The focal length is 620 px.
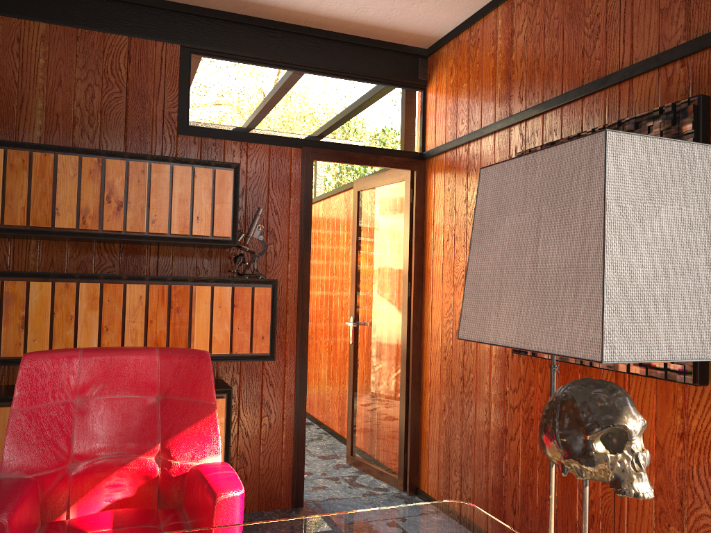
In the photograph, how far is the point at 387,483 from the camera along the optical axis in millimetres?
3706

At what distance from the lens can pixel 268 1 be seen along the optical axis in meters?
3.04

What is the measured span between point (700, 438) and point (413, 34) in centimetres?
247

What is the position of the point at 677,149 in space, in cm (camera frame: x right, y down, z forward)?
(40, -15, 77)

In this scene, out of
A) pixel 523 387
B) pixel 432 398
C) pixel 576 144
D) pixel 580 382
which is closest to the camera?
pixel 576 144

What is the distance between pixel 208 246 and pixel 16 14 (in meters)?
1.37

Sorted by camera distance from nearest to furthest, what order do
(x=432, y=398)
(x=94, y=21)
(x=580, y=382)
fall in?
(x=580, y=382) < (x=94, y=21) < (x=432, y=398)

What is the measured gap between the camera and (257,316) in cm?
289

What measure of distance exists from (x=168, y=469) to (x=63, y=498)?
1.01 feet

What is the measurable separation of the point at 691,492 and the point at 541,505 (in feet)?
2.46

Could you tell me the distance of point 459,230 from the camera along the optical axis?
10.5ft

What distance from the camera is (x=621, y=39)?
2.21 m

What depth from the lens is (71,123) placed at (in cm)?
291

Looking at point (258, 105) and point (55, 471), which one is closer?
point (55, 471)

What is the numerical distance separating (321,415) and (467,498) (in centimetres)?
232

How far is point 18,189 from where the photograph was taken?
8.35 ft

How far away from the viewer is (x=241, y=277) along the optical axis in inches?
116

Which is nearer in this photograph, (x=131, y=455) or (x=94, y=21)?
(x=131, y=455)

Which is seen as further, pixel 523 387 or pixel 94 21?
pixel 94 21

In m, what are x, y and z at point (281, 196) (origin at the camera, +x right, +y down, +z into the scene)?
(-0.39, -0.38, 3.28)

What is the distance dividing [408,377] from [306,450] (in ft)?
4.12

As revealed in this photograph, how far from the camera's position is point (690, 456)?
1.88m

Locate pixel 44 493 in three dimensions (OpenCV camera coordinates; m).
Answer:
(-0.89, 0.65, 1.77)
